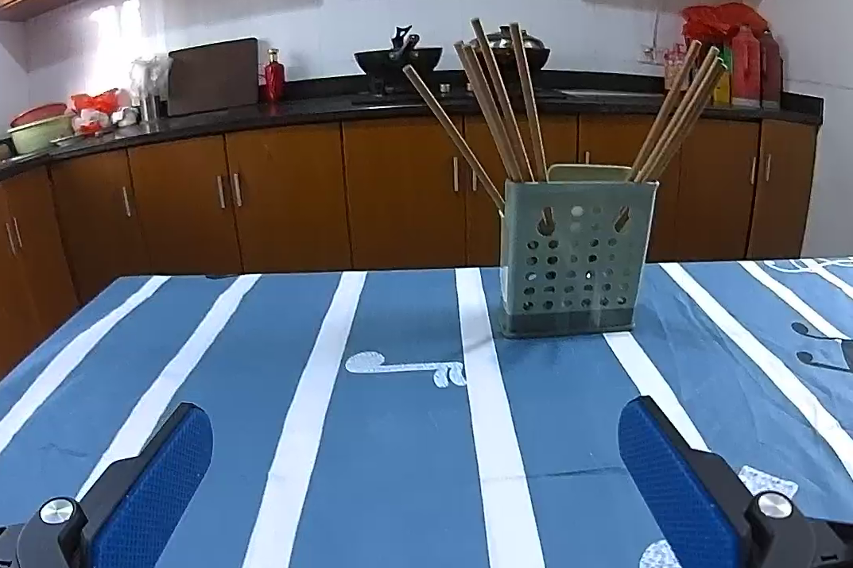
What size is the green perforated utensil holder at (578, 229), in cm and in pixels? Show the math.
Actual size: about 15.5 cm
Edges: (577, 332), (580, 165)
Size in the image = sqrt((580 - 577)^2 + (332 - 165)^2) = 167 px
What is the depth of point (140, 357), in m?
0.407
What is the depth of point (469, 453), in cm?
29.9
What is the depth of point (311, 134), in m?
1.467
